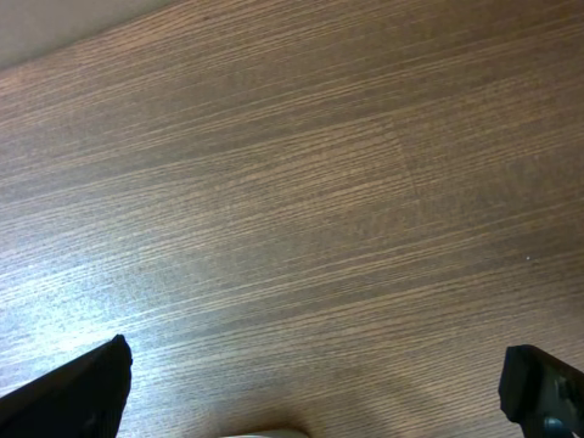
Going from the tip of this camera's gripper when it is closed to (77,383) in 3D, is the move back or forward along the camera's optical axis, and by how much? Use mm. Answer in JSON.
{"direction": "back", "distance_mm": 17}

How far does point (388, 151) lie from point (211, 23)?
16.4 cm

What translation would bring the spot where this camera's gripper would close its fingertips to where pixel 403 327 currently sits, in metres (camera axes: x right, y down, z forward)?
(0.064, 0.035, 0.152)

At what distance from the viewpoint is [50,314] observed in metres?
0.295

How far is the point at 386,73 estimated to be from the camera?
0.876 feet

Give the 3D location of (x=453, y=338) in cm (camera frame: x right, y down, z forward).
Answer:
(10.2, 7.5, 24.0)

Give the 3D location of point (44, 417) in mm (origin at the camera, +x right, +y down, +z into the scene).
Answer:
(-42, 34, 70)

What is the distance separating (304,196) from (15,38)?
0.267m

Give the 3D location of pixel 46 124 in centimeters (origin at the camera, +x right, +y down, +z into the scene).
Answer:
(-18.6, -7.2, 31.3)

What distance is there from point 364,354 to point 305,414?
0.054m

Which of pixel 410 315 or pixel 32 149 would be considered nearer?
pixel 410 315

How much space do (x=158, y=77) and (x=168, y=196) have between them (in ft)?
0.298

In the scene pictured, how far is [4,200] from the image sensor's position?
1.027 feet

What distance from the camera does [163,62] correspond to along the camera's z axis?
0.300m

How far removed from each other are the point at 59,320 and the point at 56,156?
12.1 cm

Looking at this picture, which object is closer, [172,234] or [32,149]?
[172,234]

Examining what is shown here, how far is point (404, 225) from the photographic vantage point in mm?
253

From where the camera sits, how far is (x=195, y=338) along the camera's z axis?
0.272m

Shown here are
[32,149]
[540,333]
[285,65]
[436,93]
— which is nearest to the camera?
[540,333]

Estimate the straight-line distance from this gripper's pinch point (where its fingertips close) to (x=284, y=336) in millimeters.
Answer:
172

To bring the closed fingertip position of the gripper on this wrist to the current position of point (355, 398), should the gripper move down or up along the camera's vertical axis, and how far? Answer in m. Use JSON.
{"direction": "down", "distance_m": 0.079}

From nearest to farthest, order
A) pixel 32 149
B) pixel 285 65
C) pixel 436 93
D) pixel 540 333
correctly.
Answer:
pixel 540 333
pixel 436 93
pixel 285 65
pixel 32 149

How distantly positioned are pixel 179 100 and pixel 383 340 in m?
0.221

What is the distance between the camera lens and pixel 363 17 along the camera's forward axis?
274mm

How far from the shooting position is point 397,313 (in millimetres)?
248

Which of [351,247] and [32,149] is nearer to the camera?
[351,247]

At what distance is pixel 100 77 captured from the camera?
30.9 centimetres
